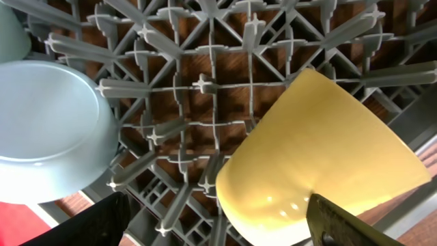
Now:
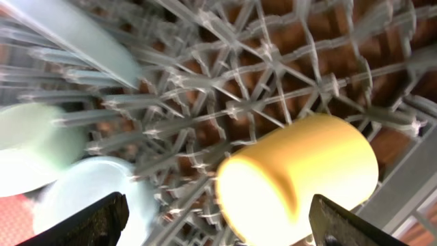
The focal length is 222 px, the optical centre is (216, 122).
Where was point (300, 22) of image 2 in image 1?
out of view
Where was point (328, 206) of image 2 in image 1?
on the gripper
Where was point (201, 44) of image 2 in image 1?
out of view
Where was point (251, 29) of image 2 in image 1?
out of view
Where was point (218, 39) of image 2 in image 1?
out of view
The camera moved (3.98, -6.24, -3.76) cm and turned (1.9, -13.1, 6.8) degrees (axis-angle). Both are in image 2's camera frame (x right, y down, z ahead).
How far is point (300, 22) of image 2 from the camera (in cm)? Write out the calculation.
Same point in image 1: out of view, so can't triangulate
Estimated depth ≈ 22.3 cm
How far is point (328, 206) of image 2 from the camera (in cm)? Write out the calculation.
Same point in image 1: it moves with the camera, so can't triangulate
Estimated depth ≈ 7.9 cm
